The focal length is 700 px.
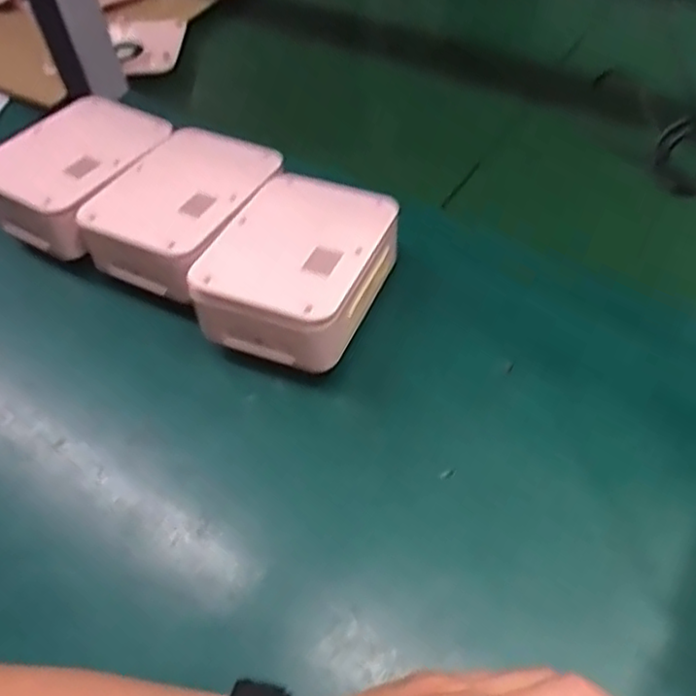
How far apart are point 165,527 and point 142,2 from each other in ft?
1.81

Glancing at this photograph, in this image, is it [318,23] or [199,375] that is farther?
[318,23]

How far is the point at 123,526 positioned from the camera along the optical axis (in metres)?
0.41

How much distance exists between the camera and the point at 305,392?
44.2 centimetres

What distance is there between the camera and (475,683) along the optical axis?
0.29m

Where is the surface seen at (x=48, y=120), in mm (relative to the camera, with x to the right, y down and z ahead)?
(-231, -175, 536)

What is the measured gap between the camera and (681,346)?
52.1cm

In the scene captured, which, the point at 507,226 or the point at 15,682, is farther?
the point at 507,226

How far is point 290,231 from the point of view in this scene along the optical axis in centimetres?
44.5

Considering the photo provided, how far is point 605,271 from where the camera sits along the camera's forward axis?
56.1 centimetres

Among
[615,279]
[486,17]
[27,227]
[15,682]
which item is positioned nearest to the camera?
[15,682]

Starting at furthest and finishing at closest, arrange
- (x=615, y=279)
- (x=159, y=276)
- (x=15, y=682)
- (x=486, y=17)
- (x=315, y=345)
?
(x=486, y=17)
(x=615, y=279)
(x=159, y=276)
(x=315, y=345)
(x=15, y=682)

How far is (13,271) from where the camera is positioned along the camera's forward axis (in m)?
0.85

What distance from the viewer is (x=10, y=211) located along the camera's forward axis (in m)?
0.51

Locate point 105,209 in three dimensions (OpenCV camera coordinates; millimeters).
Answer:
(-166, -95, 476)

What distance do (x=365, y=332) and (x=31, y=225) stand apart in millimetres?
259

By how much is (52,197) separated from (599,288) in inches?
16.13

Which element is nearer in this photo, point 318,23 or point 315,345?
point 315,345

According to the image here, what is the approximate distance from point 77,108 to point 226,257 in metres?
0.22

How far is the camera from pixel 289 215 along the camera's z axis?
17.91 inches

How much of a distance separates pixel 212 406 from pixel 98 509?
89mm

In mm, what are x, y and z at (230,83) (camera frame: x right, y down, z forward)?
(-122, -276, 726)

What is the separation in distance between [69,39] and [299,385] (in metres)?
0.36
